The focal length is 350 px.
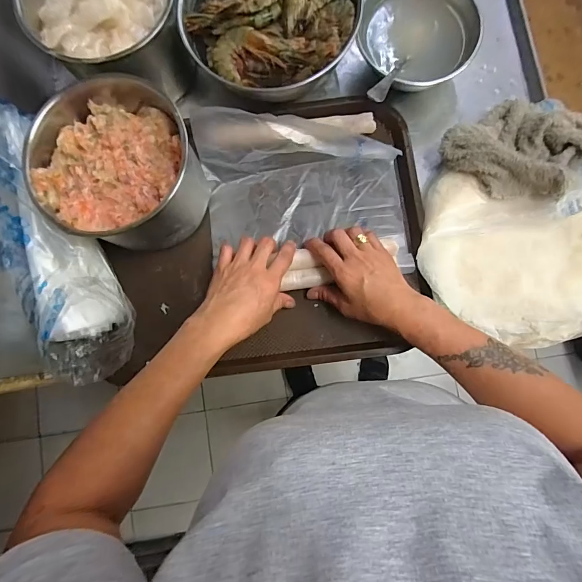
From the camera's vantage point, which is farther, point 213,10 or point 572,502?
point 213,10

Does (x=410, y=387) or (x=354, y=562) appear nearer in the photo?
(x=354, y=562)

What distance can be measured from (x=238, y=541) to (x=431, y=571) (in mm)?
99

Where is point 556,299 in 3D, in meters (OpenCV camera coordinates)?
(0.319, 0.011, 0.409)

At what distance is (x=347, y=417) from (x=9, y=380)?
37.9cm

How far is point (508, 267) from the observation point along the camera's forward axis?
423 mm

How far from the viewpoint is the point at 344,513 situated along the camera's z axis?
18.9 centimetres

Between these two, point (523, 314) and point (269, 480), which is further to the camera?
point (523, 314)

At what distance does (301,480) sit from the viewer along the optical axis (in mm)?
207

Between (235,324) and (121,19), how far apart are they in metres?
0.38

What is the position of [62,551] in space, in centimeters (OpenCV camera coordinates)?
(-14.5, 16.6, 22.8)

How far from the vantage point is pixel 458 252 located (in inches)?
16.75

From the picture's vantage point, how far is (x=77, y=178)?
1.336 ft

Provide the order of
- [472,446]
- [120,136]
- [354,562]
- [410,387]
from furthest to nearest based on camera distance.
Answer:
1. [120,136]
2. [410,387]
3. [472,446]
4. [354,562]

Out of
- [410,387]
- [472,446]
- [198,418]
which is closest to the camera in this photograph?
[472,446]

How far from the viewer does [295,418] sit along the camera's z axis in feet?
0.82

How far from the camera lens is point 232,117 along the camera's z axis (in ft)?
1.41

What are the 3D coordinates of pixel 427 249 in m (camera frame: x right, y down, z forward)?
(0.166, -0.050, 0.422)

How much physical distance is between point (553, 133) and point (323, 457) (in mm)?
464

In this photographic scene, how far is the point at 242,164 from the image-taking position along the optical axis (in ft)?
1.55

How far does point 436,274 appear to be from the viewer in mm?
426

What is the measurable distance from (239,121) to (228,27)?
0.447ft

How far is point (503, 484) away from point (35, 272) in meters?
0.48
